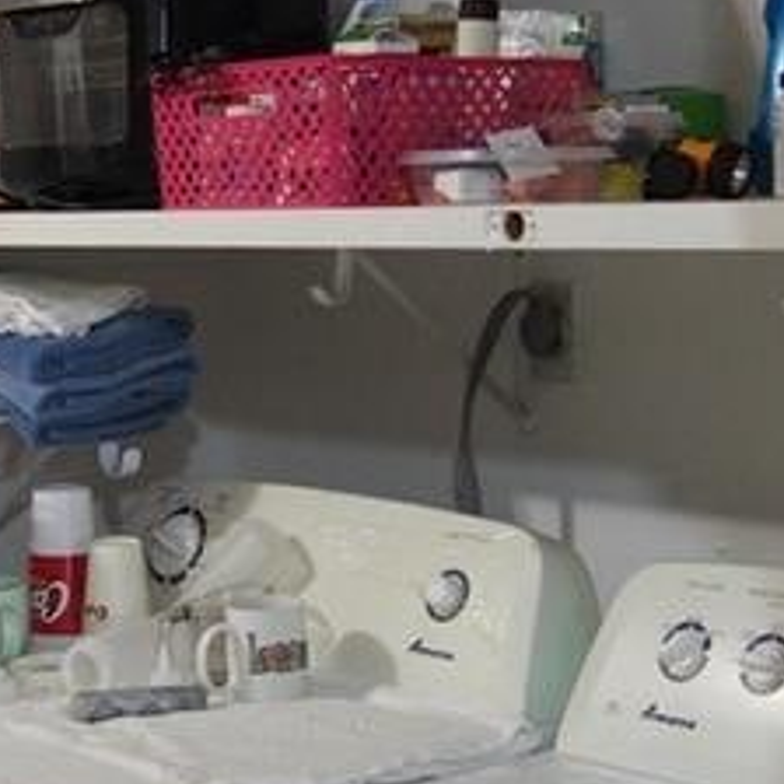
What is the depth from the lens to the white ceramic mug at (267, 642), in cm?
202.9
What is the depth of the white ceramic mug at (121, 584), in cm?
220.9
